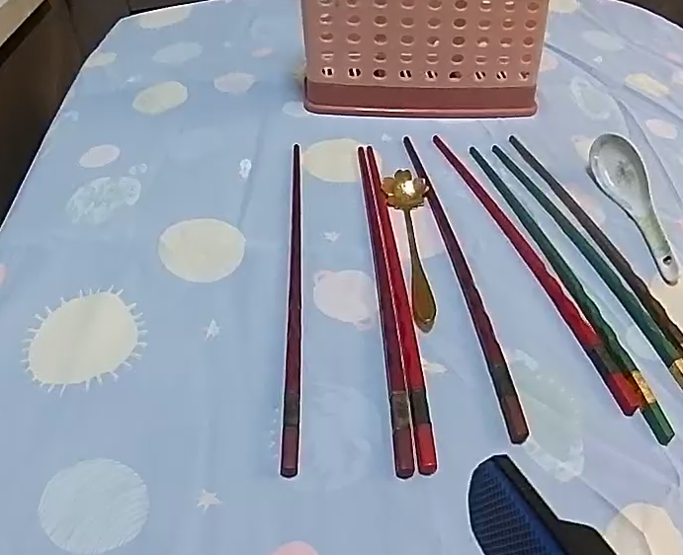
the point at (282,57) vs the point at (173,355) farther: point at (282,57)
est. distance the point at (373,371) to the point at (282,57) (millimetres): 347
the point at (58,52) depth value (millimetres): 771
